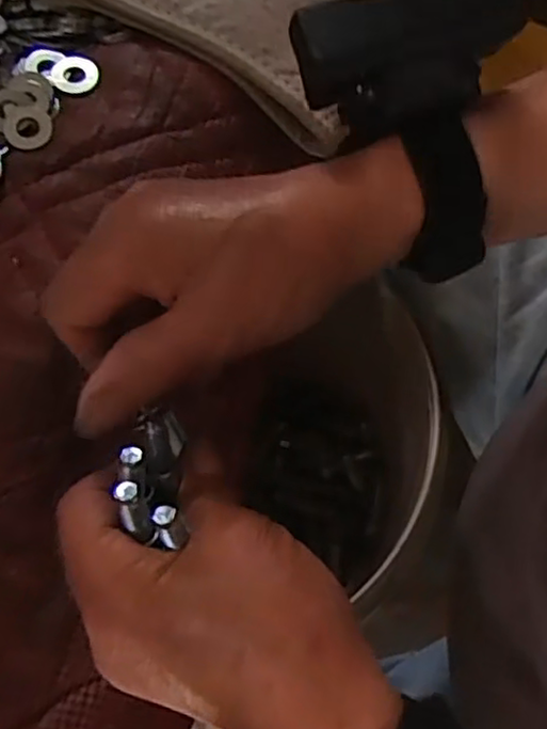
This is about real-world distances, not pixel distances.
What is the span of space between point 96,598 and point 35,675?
7.9 cm

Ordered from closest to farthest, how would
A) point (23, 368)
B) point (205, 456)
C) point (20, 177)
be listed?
point (205, 456)
point (23, 368)
point (20, 177)

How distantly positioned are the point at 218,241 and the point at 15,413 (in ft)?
0.38

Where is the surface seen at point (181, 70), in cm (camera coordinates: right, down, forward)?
(-4.4, -14.1, 35.0)

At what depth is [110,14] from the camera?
14.07 inches

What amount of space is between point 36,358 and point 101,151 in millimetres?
103

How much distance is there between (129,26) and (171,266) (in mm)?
187

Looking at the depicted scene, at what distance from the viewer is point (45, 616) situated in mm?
279

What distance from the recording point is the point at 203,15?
0.36m

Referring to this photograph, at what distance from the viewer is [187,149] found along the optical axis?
344 mm

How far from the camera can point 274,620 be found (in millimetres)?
205

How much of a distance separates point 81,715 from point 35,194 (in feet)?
0.71

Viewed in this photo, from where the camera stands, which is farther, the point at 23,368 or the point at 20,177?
the point at 20,177

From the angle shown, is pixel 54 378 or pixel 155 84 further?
pixel 155 84

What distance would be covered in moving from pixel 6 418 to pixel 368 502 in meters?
0.37

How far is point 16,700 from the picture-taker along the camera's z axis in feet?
0.88

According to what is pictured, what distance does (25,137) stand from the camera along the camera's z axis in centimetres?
33.5

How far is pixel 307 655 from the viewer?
0.20 metres

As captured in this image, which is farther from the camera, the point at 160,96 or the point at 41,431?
the point at 160,96

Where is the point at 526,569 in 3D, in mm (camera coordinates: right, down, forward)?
(99, 80, 281)

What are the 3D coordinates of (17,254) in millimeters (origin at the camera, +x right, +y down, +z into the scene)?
(-108, -46, 310)

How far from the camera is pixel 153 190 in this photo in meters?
0.25

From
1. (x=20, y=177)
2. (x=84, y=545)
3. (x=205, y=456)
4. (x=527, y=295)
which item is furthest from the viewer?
(x=527, y=295)
